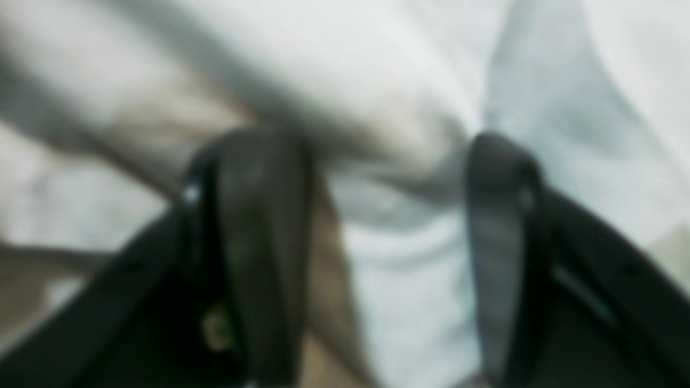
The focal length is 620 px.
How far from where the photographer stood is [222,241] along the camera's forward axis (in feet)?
0.279

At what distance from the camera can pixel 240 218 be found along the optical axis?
0.275 ft

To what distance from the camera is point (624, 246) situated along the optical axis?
0.082 meters

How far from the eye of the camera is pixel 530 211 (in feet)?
0.277

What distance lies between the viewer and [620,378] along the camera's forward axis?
6.9cm

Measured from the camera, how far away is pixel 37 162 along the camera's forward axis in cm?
11.0
